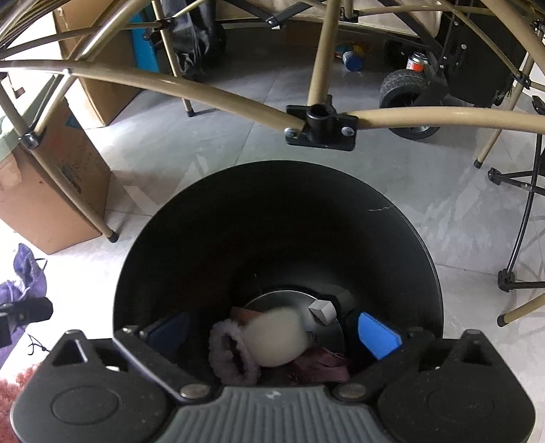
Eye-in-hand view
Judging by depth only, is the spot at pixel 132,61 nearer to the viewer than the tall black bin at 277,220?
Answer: No.
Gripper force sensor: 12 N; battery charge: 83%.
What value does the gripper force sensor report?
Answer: The gripper force sensor reports 12 N.
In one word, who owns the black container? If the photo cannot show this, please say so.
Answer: Unknown
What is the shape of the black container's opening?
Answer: Round, like a circle
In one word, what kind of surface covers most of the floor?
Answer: Tile
